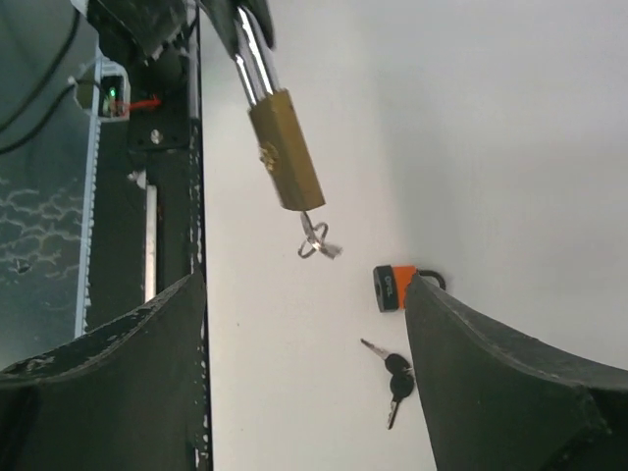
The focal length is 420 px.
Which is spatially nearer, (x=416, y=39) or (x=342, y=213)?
(x=342, y=213)

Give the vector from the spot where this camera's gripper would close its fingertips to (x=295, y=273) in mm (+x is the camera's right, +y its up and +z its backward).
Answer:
(-16, -23, -299)

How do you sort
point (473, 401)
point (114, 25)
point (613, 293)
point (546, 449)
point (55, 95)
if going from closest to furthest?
point (546, 449), point (473, 401), point (114, 25), point (613, 293), point (55, 95)

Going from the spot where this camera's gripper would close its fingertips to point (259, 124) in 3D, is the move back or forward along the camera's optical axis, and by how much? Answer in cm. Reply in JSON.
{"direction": "forward", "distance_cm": 3.5}

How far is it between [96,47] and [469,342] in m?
0.612

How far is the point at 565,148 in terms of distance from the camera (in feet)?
1.668

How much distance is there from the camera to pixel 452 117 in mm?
519

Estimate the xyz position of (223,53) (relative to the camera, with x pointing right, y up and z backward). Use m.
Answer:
(-0.118, 0.236, -0.545)

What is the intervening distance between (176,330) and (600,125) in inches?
23.13

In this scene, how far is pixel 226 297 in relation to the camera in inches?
17.23

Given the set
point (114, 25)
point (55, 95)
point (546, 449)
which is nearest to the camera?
point (546, 449)

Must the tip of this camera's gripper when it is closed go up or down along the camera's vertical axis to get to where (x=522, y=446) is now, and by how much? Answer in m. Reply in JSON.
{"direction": "down", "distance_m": 0.017}

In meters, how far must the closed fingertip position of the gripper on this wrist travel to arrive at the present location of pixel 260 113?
0.078

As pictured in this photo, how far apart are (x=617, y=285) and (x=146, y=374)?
51.2 cm

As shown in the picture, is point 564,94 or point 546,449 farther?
point 564,94

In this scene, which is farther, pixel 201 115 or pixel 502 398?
pixel 201 115

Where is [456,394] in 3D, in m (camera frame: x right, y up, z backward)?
(0.032, -0.036, -0.096)

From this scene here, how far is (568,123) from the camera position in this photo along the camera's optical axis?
0.521 meters

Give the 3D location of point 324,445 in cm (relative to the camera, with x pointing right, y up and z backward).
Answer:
(0.9, -19.6, -39.2)

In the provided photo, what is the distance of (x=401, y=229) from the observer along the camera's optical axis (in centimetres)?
46.8

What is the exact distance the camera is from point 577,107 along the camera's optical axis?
529 mm

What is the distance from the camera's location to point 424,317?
0.399 feet

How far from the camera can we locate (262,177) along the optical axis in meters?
0.485

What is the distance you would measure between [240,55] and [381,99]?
0.378 meters

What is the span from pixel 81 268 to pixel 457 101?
477 millimetres

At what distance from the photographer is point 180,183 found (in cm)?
47.8

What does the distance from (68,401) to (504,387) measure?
7.0 cm
